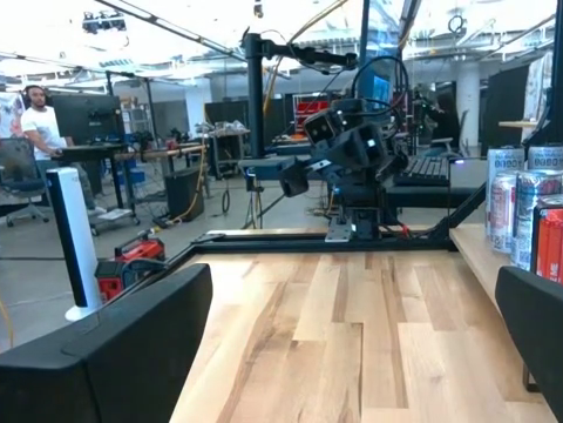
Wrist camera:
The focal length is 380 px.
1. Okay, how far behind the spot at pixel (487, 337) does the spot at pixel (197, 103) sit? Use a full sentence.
Measured from the camera, the spot at pixel (197, 103) sits behind the spot at pixel (487, 337) by 4.95 m.
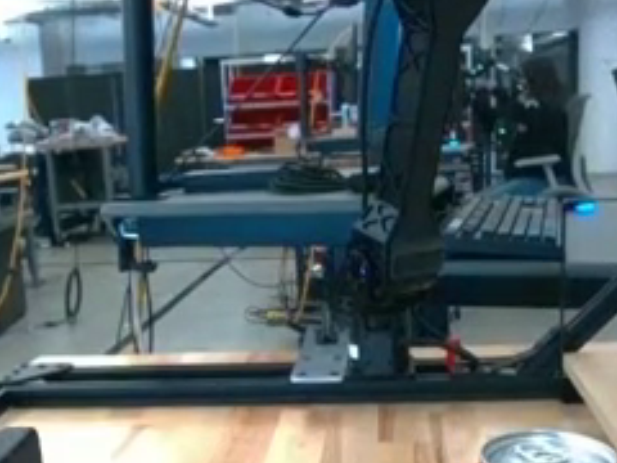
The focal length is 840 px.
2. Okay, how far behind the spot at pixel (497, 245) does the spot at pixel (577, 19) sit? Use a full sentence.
Measured from the camera, the spot at pixel (577, 19) sits behind the spot at pixel (497, 245) by 3.33 m.
